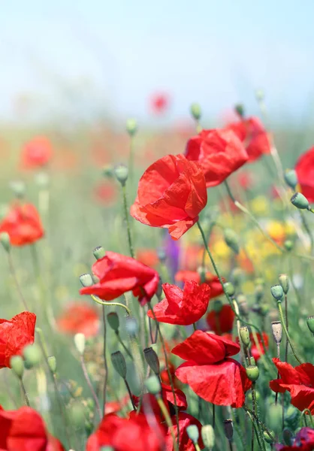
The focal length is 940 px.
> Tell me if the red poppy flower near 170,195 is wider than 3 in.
no
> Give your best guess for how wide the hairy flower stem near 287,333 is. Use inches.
0.1 in wide.
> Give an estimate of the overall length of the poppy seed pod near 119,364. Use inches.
I make the poppy seed pod near 119,364 about 0.9 in.
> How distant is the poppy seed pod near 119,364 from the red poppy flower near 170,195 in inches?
That's roughly 5.2 in.
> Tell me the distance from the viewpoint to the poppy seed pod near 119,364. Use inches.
It's about 27.4 in away.
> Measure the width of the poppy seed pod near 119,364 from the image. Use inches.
I'd estimate 0.3 in.
